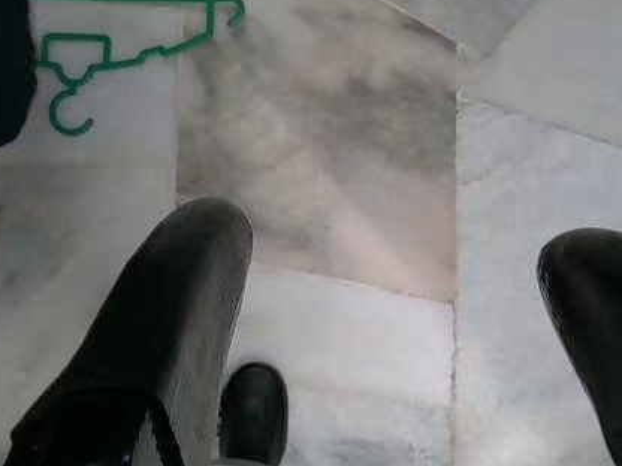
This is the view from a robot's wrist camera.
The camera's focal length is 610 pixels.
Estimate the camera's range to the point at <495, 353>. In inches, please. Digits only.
25
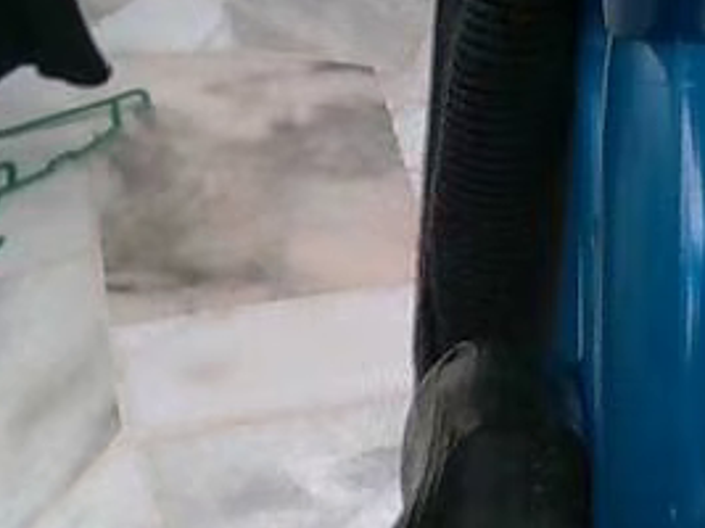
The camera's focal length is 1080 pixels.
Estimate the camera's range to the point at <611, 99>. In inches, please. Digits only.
3
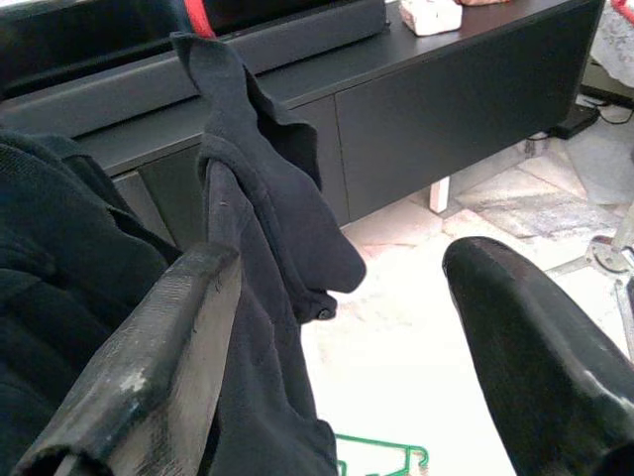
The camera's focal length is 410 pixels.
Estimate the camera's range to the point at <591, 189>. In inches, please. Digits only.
50
